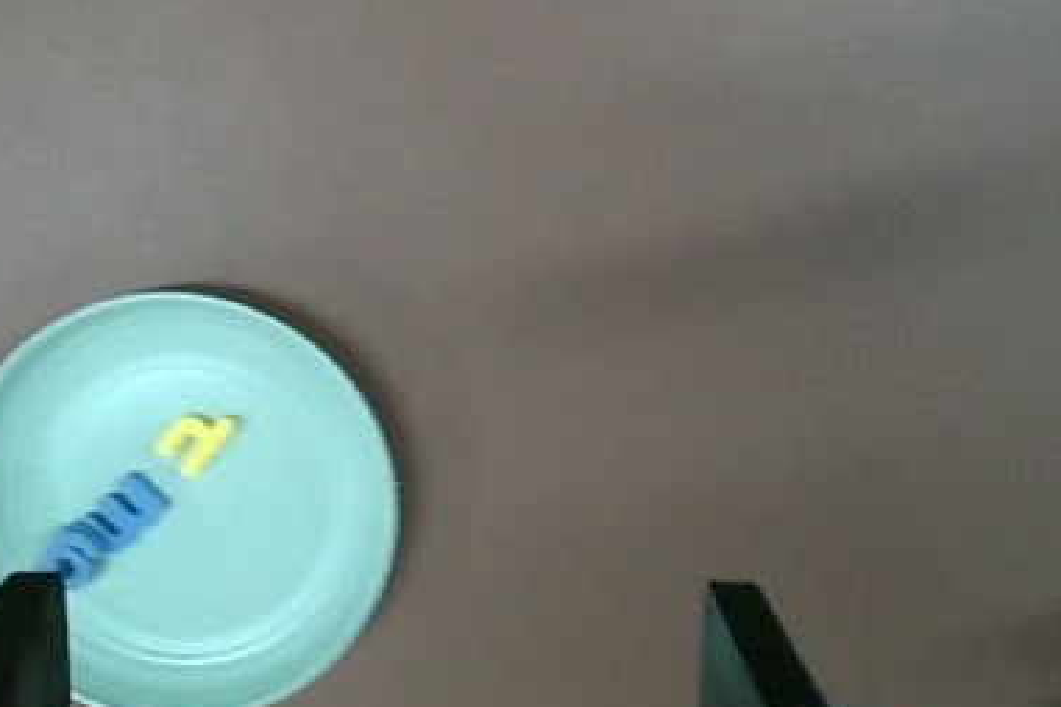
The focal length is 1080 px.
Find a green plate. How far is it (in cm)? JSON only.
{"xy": [204, 619], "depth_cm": 50.9}
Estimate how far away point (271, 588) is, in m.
0.508
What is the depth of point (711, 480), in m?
0.515
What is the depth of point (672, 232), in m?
0.505
